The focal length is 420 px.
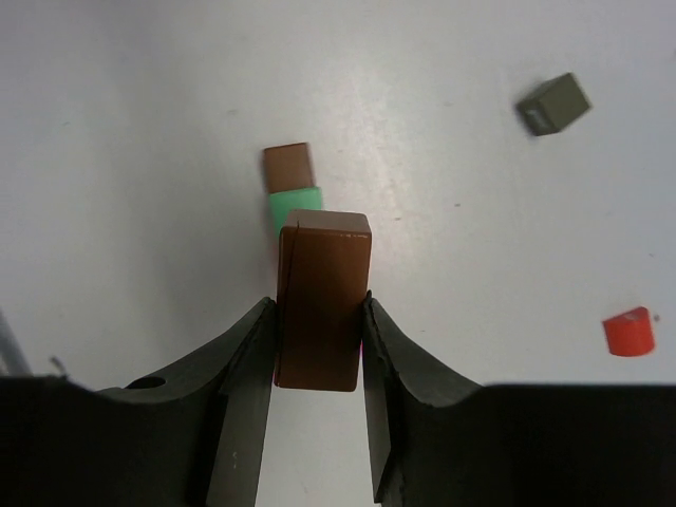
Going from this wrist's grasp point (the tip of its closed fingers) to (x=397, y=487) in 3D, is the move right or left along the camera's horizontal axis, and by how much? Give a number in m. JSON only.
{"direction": "right", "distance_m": 0.017}

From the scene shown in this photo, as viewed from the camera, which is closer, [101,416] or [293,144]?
[101,416]

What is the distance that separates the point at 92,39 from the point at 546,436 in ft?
1.095

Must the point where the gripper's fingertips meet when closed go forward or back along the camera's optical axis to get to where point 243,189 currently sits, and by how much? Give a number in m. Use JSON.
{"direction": "forward", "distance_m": 0.143}

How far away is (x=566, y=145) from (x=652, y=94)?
7.4 centimetres

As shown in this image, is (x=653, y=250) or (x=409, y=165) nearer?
(x=409, y=165)

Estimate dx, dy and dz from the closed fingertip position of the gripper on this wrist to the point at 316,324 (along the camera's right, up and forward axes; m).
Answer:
(-0.001, -0.005, -0.011)

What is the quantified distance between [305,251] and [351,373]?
0.047 m

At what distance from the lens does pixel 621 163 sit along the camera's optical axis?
314 mm

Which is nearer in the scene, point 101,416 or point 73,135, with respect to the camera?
point 101,416

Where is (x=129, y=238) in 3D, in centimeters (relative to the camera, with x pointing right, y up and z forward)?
(-14.8, 1.5, 29.1)

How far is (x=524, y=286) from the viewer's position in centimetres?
32.6

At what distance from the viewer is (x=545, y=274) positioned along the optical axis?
0.326m

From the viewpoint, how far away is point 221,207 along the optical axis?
11.56 inches

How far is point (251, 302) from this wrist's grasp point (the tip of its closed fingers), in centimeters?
17.0

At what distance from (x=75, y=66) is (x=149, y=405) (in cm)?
30.4

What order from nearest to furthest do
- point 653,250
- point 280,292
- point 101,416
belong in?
point 101,416 → point 280,292 → point 653,250

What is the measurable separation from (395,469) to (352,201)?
242mm

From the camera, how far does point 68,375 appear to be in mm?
304

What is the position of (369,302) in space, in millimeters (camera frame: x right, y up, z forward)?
(10, -14, 136)

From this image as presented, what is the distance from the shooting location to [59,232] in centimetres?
28.6

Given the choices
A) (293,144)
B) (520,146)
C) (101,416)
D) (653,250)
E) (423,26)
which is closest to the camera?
(101,416)

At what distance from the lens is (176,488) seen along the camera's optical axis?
6.2cm

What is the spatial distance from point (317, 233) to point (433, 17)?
234 mm

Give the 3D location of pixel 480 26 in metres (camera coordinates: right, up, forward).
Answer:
(0.099, 0.163, 0.287)

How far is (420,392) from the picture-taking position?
0.220 feet

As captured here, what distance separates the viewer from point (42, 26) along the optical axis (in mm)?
263
